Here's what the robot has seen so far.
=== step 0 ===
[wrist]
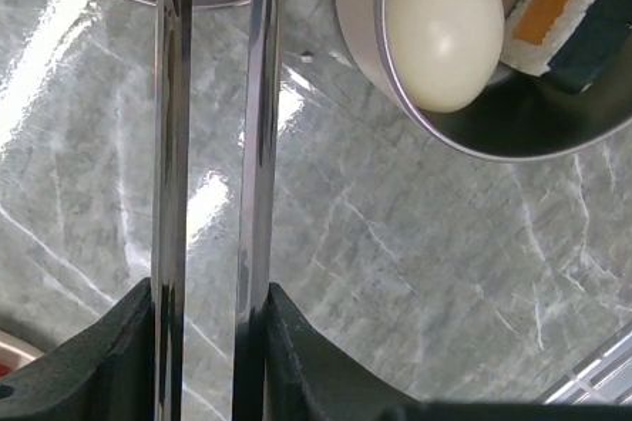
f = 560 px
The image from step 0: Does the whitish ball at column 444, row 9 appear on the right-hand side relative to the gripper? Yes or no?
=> yes
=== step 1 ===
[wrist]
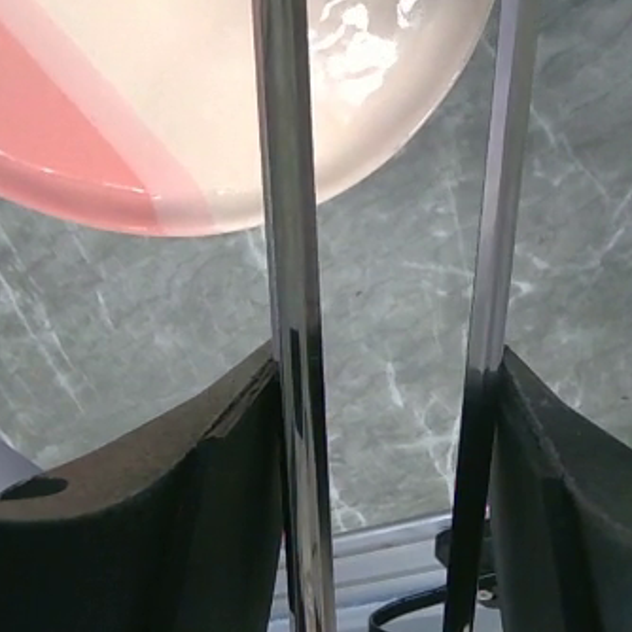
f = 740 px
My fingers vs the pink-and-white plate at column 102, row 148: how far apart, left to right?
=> left 9.1 centimetres
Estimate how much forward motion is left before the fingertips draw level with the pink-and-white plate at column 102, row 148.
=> 8.6 centimetres
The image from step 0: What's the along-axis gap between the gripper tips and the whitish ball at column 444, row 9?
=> 9.2 centimetres
